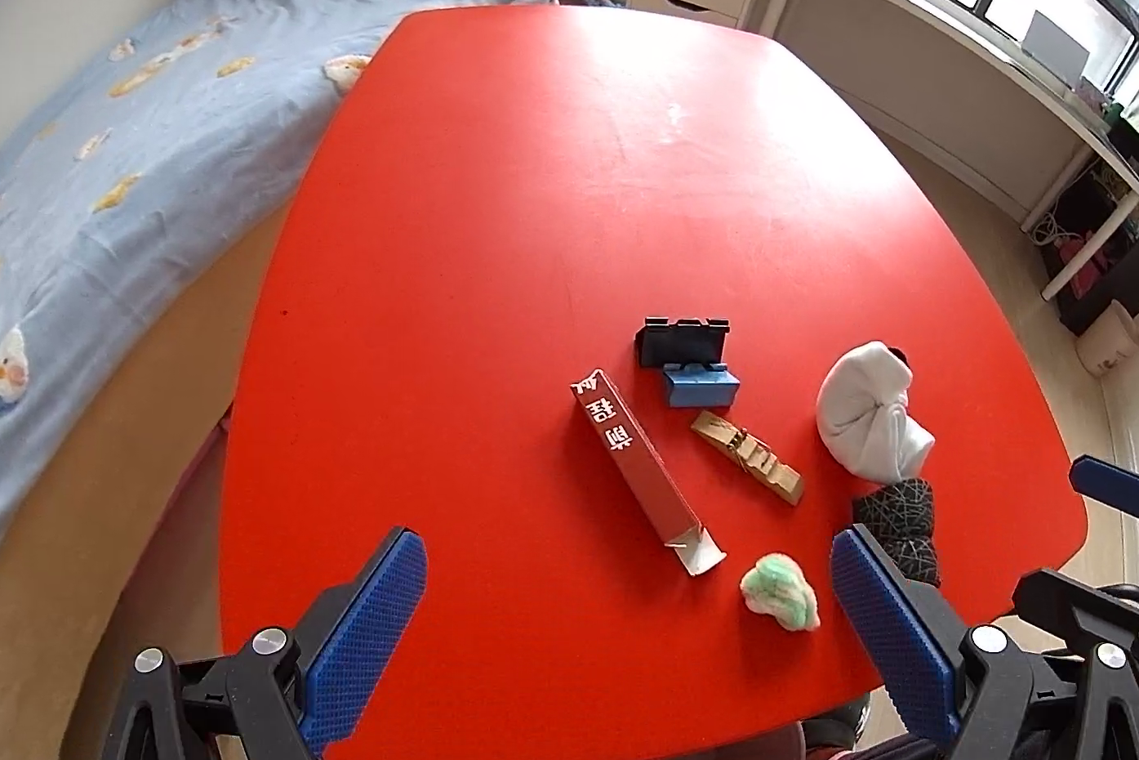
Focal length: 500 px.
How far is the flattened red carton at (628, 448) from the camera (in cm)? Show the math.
Real span ≈ 9.4 cm
Edges: (583, 378), (707, 571)
Span in the image = √((707 - 583)² + (571 - 378)²) = 229 px
Depth = focal length · real span / span in the image = 500 · 9.4 / 229 = 20.5 cm
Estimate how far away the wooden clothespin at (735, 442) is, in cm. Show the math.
Real span ≈ 5.9 cm
Edges: (699, 415), (802, 493)
Span in the image = √((802 - 699)² + (493 - 415)²) = 129 px
Depth = focal length · real span / span in the image = 500 · 5.9 / 129 = 22.9 cm
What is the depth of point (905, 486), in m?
0.19
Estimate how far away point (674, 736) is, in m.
0.15
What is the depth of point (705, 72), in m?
0.44
